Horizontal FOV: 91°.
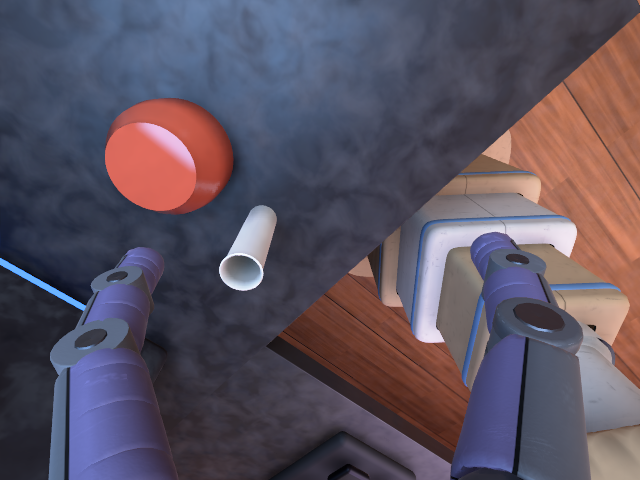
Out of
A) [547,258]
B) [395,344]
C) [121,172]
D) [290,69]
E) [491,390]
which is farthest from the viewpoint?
[395,344]

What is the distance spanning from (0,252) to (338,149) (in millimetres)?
468

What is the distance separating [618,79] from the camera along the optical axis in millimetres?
1004

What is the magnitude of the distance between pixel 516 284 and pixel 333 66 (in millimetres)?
307

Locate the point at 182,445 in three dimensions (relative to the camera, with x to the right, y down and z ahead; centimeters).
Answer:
(-26.7, 39.9, 60.8)

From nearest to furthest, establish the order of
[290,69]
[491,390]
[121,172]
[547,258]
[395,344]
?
1. [491,390]
2. [121,172]
3. [290,69]
4. [547,258]
5. [395,344]

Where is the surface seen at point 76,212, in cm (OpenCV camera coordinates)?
(-30.7, -3.5, 39.5)

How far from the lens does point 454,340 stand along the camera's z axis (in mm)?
523

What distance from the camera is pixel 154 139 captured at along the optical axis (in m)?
0.286

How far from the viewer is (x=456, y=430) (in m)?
1.784

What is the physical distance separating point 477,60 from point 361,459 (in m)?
0.661

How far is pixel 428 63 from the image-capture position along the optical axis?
32.8 centimetres

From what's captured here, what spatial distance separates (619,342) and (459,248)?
5.318 ft

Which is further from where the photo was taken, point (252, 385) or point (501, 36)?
point (252, 385)

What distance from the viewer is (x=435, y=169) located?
1.239 ft

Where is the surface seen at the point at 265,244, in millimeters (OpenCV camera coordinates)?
(-56, 5, 321)

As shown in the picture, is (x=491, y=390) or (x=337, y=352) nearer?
(x=491, y=390)

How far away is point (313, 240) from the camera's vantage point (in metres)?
0.417

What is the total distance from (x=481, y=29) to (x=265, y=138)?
0.249 metres

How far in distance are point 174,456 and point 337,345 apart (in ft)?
3.096

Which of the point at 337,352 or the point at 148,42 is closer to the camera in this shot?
the point at 148,42

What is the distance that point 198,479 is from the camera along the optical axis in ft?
2.164

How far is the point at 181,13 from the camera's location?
0.306 metres
